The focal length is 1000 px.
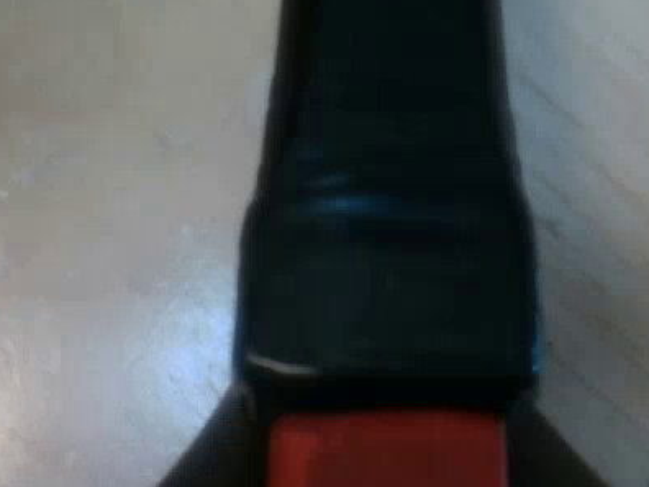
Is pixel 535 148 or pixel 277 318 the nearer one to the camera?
pixel 277 318

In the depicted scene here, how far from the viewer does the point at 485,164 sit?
9.2 cm

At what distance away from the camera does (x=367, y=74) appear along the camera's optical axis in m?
0.10

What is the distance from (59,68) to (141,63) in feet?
0.04

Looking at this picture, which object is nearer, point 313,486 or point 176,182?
point 313,486

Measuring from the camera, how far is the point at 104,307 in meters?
0.14

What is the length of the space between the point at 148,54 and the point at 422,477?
3.15 inches

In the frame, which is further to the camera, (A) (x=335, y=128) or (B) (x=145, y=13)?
(B) (x=145, y=13)

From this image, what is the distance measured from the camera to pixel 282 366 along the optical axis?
8.6 cm

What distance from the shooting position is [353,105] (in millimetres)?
94

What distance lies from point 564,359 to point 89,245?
2.59 inches

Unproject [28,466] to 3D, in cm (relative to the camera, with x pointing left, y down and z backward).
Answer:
(3.8, 2.9, -13.2)

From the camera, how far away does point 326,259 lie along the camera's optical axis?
0.09 meters

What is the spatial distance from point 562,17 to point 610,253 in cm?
3.4

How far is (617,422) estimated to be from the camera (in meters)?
0.13

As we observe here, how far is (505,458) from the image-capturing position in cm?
8.4

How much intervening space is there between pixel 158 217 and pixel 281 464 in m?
0.06

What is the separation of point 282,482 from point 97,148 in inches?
2.71

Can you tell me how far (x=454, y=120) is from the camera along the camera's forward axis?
9.4 centimetres

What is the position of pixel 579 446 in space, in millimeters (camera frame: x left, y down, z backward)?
(-34, 27, -133)

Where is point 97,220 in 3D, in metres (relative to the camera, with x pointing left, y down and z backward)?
(0.031, -0.003, -0.137)
